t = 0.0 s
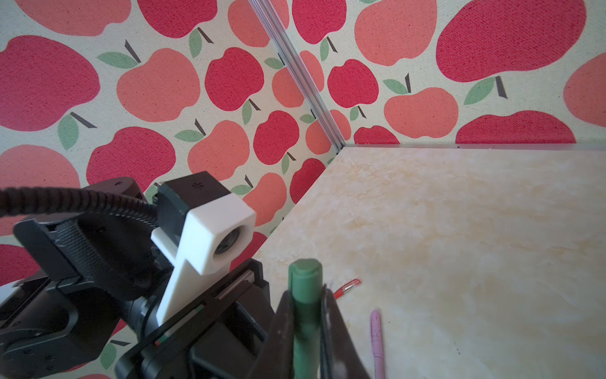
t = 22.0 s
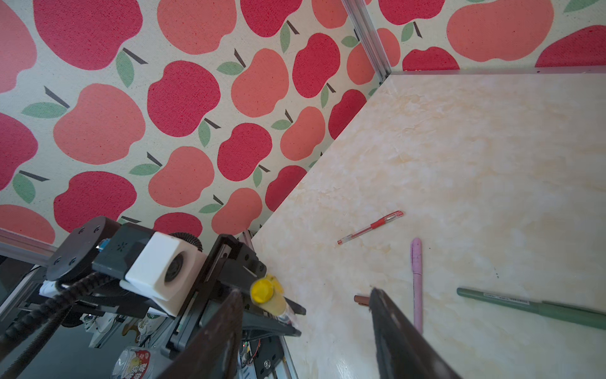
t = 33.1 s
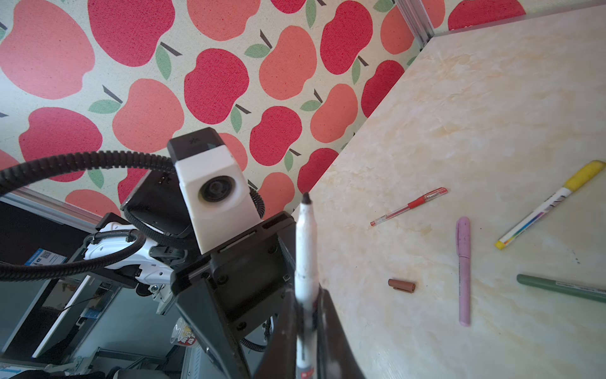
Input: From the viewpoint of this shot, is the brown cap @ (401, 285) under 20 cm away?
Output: no
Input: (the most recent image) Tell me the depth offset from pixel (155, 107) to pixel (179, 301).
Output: about -41.4 cm
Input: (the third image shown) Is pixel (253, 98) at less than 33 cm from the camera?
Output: no
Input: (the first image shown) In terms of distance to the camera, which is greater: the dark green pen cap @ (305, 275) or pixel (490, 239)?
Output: pixel (490, 239)
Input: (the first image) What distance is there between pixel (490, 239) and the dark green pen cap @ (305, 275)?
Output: about 38.1 cm
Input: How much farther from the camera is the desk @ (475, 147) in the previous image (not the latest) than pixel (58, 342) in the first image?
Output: 25.4 cm
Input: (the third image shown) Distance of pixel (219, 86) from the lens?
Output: about 56.9 cm
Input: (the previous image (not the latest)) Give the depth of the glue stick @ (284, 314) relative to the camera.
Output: about 15.7 cm
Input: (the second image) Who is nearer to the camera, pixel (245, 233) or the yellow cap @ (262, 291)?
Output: the yellow cap @ (262, 291)
